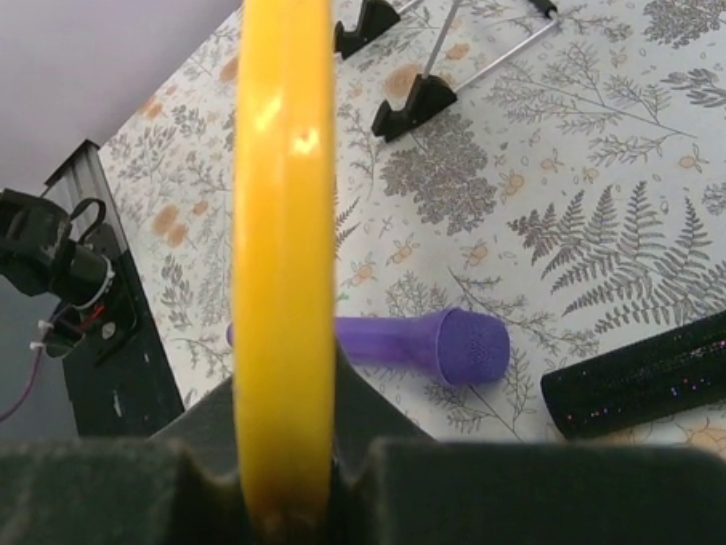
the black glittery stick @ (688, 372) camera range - 13 inches.
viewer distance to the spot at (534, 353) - 16 inches.
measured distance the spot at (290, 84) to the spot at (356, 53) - 24 inches.
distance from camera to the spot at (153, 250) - 27 inches.
